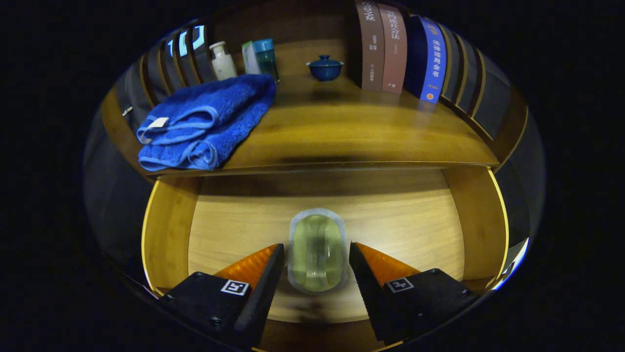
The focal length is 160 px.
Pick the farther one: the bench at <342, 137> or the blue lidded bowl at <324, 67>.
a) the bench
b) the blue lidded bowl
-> b) the blue lidded bowl
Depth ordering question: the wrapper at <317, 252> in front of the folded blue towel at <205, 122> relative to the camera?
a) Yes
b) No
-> b) No
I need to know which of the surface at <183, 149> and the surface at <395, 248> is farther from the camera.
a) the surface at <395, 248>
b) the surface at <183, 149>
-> a) the surface at <395, 248>
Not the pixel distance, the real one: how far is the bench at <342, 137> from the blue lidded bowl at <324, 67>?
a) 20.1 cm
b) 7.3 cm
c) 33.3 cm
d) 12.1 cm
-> a) 20.1 cm
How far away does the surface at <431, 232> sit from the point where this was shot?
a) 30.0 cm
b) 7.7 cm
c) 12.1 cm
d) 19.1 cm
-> d) 19.1 cm
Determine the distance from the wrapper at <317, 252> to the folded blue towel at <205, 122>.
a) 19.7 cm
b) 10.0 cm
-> a) 19.7 cm
